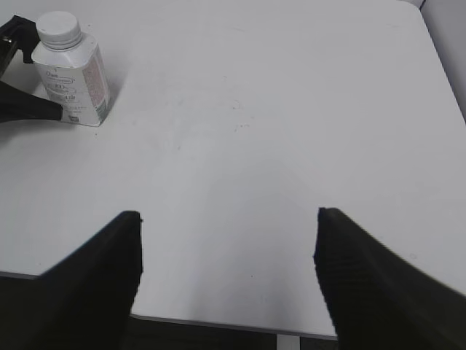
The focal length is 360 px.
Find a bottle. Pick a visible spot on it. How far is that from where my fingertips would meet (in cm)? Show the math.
Where the fingertips would meet: at (231, 236), depth ≈ 12.1 cm
Bottle: at (73, 83), depth ≈ 38.6 cm
Ahead = object depth - fingertip depth = 38.6 - 12.1 = 26.5 cm
Right of the fingertips ≈ -17.2 cm
Down from the fingertips ≈ -10.9 cm
Total distance = sqrt(ahead^2 + right^2 + down^2) = sqrt(26.5^2 + (-17.2)^2 + (-10.9)^2) = 33.4 cm
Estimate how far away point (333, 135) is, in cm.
46.8
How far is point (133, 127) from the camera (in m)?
0.45
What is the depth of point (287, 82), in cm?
52.2
